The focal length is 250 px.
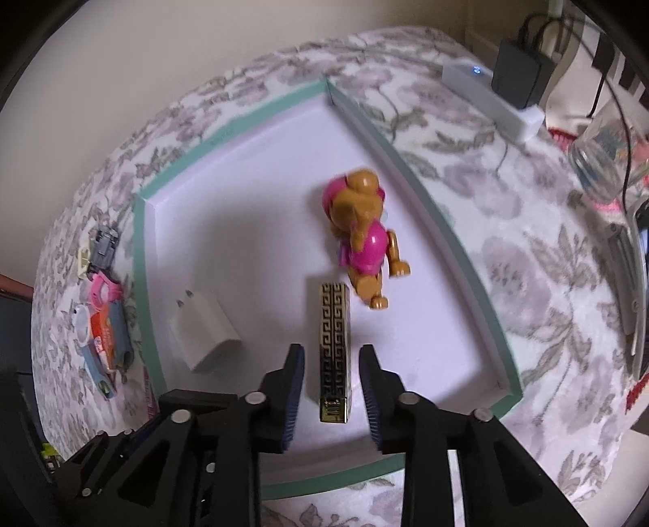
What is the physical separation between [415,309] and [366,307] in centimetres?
3.0

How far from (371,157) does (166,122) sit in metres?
0.349

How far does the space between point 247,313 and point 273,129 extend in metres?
0.172

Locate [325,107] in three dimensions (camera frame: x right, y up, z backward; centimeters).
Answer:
(-0.3, 17.2, -19.7)

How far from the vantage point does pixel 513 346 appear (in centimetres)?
12.6

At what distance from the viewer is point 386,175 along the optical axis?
167 mm

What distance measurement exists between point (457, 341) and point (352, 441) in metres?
0.089

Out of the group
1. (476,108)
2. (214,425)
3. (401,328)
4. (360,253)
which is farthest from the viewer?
(476,108)

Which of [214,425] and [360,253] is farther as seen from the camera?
[360,253]

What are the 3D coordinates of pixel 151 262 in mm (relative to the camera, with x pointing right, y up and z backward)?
(-167, 22, -190)

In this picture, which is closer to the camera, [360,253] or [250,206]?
[360,253]

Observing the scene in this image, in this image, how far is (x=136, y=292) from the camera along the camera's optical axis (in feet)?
0.531

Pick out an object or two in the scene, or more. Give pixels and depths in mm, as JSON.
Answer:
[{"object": "charger", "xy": [205, 335], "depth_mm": 141}, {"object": "dog", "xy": [361, 239], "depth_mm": 116}]

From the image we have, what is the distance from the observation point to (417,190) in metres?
0.139

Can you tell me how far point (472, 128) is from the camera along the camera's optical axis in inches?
6.48

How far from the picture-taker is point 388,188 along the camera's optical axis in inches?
6.47

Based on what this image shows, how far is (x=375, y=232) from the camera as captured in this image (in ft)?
0.383

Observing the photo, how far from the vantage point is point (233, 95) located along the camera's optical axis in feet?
0.789
